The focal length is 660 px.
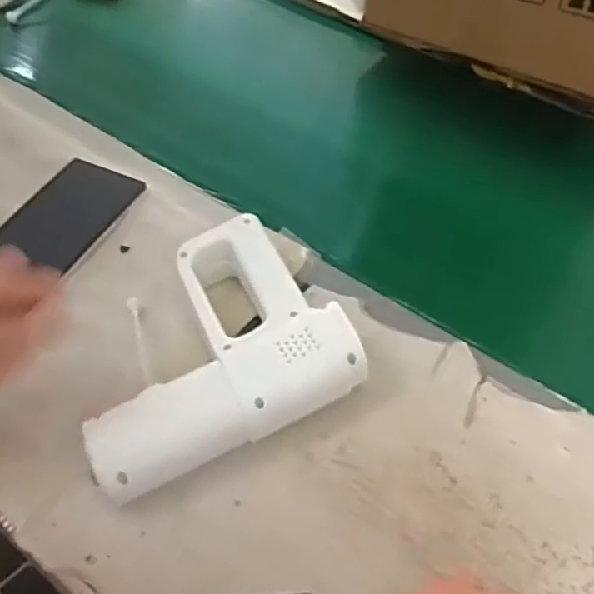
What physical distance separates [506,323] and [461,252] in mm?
111

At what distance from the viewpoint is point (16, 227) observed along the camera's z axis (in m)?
0.661

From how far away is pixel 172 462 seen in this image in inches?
18.10

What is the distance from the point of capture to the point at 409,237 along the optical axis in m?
0.855

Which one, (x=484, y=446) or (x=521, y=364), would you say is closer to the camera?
(x=484, y=446)

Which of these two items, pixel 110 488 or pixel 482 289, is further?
pixel 482 289

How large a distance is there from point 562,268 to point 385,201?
0.249m

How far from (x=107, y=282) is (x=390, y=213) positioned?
39.9cm

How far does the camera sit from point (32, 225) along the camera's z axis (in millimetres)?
673

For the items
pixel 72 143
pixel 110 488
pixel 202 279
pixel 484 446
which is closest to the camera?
pixel 110 488

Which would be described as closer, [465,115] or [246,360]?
[246,360]

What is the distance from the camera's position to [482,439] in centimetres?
49.7

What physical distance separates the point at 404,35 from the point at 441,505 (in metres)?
0.665

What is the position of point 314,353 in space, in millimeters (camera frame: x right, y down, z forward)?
(13, 42, 483)

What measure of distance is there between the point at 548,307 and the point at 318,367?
1.581 ft

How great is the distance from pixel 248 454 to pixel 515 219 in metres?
0.563

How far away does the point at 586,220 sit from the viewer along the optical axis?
0.875 metres

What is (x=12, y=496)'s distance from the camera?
0.493 meters

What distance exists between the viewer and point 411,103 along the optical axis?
0.960m

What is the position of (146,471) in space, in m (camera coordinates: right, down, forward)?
(-0.104, 0.120, 0.450)

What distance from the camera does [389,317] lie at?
58.1 cm

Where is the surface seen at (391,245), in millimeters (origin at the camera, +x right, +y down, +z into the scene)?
(121, -66, 845)

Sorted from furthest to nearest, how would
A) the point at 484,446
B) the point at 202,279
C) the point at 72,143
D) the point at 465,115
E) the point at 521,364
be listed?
the point at 465,115, the point at 521,364, the point at 72,143, the point at 202,279, the point at 484,446
